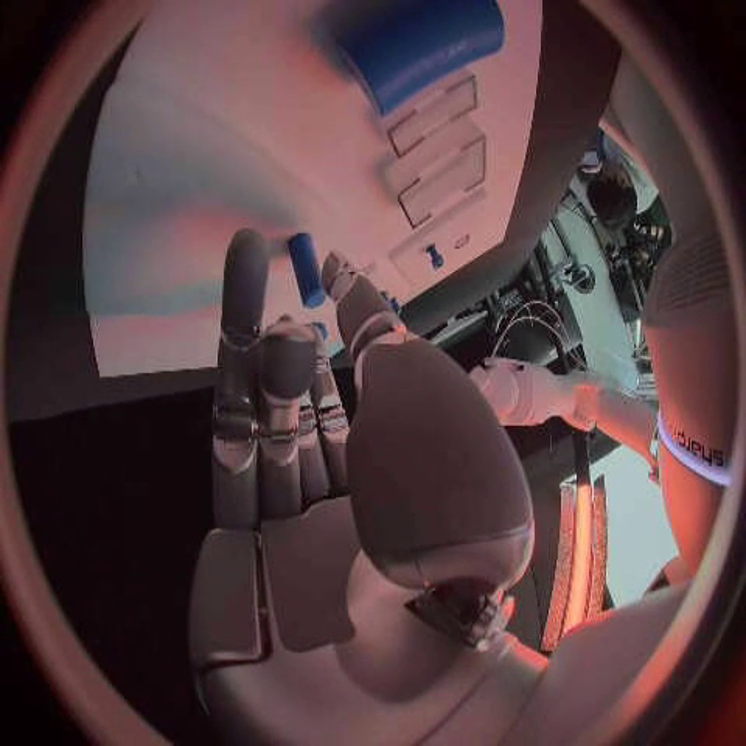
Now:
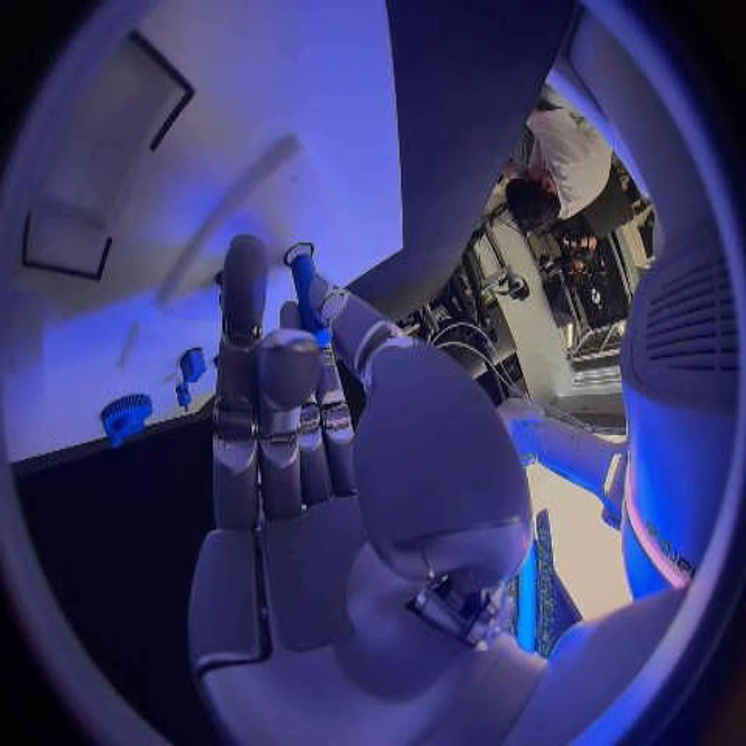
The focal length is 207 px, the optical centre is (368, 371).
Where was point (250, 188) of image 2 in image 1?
[460, 207]
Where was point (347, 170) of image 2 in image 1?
[493, 202]
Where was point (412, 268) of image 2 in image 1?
[502, 255]
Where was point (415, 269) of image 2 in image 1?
[504, 256]
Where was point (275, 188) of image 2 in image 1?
[467, 209]
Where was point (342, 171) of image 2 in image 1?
[491, 203]
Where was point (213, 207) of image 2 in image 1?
[446, 212]
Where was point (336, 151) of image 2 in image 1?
[493, 194]
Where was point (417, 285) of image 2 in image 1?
[501, 269]
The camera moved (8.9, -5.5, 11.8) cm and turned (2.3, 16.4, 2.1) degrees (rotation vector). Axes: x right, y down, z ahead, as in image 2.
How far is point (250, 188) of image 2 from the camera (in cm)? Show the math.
Match in image 1: (460, 207)
Lens distortion: too large to triangulate
Estimated depth ≈ 7.3 cm
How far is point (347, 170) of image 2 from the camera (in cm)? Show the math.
Match in image 1: (493, 202)
Lens distortion: too large to triangulate
Estimated depth ≈ 9.6 cm
